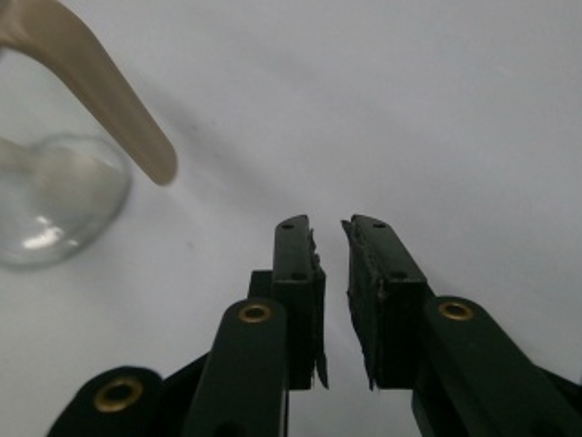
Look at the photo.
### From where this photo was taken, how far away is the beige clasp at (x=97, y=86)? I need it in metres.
approximately 0.112m

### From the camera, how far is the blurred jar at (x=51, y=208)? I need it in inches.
approximately 7.0in

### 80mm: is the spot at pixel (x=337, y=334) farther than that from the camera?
yes

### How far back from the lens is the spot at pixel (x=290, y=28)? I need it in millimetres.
approximately 215mm

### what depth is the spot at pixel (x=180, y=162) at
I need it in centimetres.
approximately 18.0cm

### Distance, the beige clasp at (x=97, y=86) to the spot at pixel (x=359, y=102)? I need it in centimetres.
approximately 11.4cm

